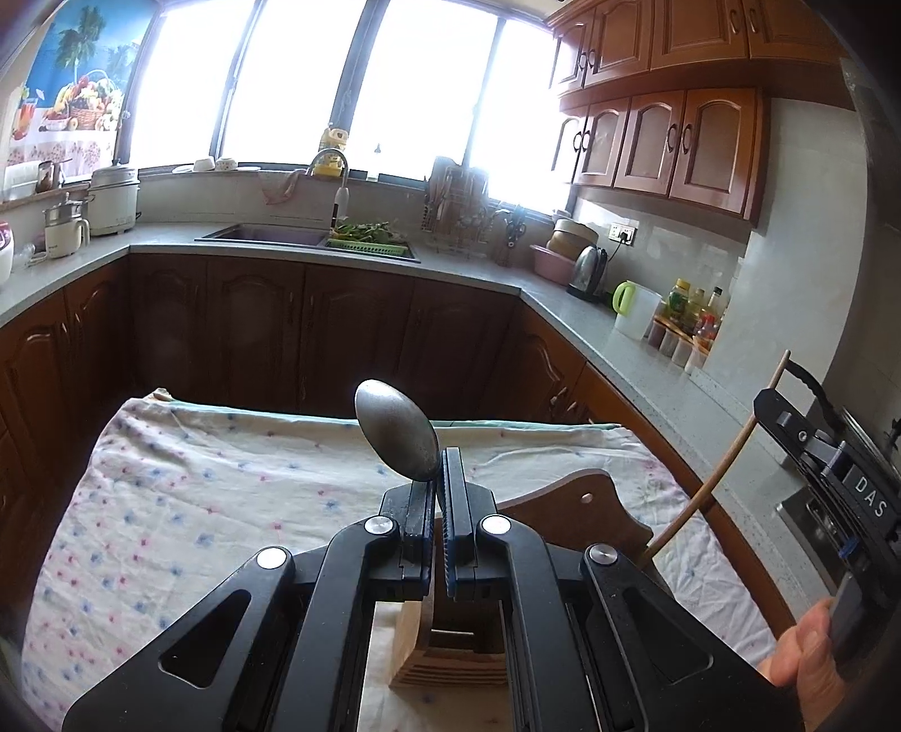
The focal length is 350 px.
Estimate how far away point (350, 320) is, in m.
1.11
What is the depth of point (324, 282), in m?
1.03
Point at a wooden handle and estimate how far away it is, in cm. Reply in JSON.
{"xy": [680, 522], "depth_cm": 13.9}
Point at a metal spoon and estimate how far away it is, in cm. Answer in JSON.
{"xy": [395, 425], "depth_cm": 10.0}
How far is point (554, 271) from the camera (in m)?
1.41
